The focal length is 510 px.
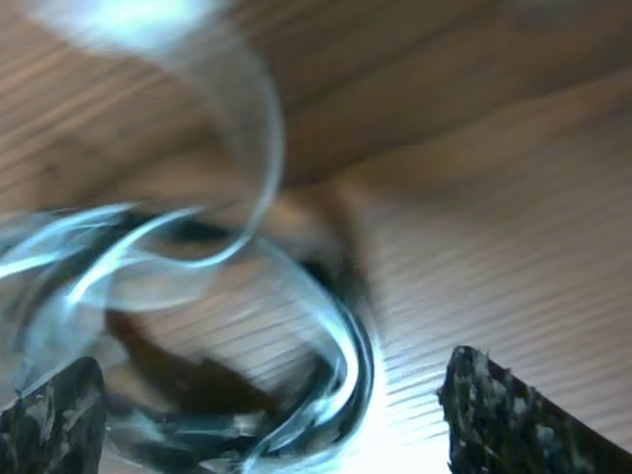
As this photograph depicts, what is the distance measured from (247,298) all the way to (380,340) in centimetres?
5.0

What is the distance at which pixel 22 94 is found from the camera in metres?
0.192

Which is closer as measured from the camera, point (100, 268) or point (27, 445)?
point (27, 445)

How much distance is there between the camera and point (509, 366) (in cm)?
17.8

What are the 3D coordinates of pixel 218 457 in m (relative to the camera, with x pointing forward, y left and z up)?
(0.191, 0.037, -0.083)

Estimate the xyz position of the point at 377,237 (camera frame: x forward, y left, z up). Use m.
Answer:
(0.180, -0.021, 0.000)

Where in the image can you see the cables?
(355, 355)

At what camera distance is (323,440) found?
0.186 m

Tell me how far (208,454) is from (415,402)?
0.079m

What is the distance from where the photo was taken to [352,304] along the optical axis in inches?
7.19

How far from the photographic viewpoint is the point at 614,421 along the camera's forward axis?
0.176 m

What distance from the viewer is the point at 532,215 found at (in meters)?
0.175

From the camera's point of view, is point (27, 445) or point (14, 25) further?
point (14, 25)

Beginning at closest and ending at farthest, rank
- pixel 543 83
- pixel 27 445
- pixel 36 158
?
1. pixel 27 445
2. pixel 543 83
3. pixel 36 158

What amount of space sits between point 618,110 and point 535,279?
0.060 m

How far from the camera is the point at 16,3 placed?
19.1 cm

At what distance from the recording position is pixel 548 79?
0.172 meters

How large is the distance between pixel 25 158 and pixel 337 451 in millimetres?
165
